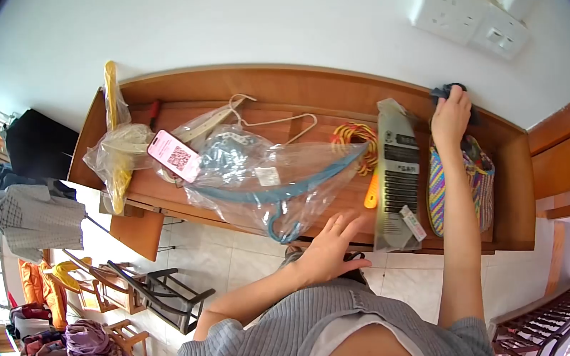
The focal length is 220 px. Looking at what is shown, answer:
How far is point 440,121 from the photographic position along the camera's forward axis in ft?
0.951

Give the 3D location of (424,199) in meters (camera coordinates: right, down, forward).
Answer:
(0.311, 0.045, 0.418)

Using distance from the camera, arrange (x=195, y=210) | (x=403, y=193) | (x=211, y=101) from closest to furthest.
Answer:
(x=403, y=193)
(x=195, y=210)
(x=211, y=101)

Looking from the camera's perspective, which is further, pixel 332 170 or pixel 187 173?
pixel 187 173

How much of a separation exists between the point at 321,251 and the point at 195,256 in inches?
56.52

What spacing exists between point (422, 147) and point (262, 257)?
133.5 cm

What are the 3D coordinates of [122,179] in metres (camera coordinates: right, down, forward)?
(-0.440, 0.000, 0.475)

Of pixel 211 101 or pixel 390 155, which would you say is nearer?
pixel 390 155

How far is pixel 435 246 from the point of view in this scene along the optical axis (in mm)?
381

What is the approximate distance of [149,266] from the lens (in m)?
1.511

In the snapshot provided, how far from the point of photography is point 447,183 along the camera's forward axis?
0.949 feet

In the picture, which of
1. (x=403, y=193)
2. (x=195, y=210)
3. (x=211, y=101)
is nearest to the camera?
(x=403, y=193)

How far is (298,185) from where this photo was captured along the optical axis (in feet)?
1.372

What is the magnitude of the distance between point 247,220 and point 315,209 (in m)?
0.138

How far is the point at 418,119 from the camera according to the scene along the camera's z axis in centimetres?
43.7

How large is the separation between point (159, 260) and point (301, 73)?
172.4 centimetres

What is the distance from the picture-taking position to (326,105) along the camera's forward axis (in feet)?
1.532

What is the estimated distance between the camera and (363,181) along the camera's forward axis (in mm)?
443

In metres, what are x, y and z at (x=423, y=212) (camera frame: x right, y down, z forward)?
(0.309, 0.076, 0.416)

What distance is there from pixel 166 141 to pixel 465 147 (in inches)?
27.21

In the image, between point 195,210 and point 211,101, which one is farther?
point 211,101

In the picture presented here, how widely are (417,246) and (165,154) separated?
59.7cm

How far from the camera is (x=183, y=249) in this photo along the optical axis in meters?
1.458
